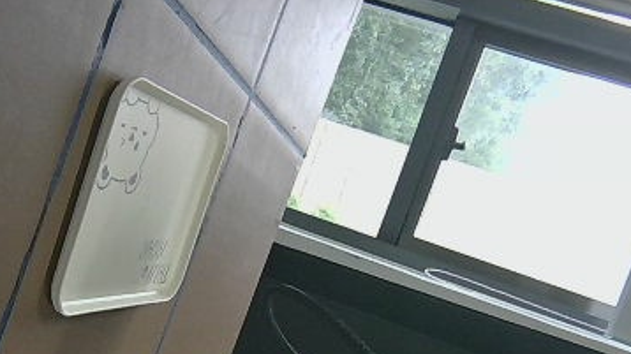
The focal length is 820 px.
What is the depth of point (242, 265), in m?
1.29
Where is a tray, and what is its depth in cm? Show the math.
Pixel: (155, 161)
Endpoints: (107, 308), (177, 98)
Apparent size = sqrt((177 - 107)^2 + (308 - 98)^2) = 221 px
True size ≈ 22.1 cm
Distance from the camera = focal length * true size / apparent size = 820 * 22.1 / 221 = 82.0 cm
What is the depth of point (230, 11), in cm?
86.7
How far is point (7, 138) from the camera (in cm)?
57.1
